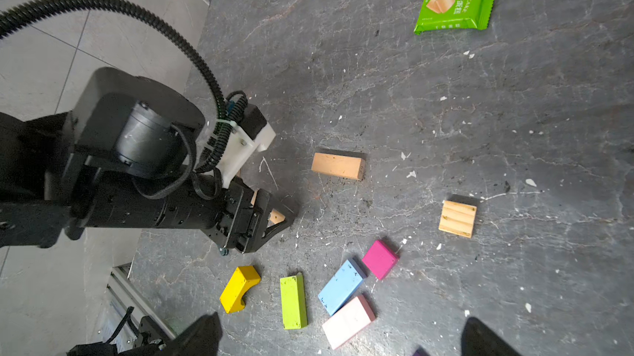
Looking at this photo directly, which side of the picture is the small tan cube at 457,214 on, left or right?
Answer:
right
If x runs from the photo's left edge rightward, is the green snack packet at 457,6's x minus the pink bar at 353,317's x negative?
Answer:
no
Which object has less sideways clearance from the picture's left border, the small tan cube at 457,214 or the pink bar?
Answer:
the pink bar
Which sideways error, right or left from the camera's view, does the gripper have when the green snack packet at 457,6 is the reference?
Answer:
left
If the screen darkens row by row starting at the top, which of the small tan cube at 457,214 or the green snack packet at 457,6 goes dark first?
Answer:
the green snack packet
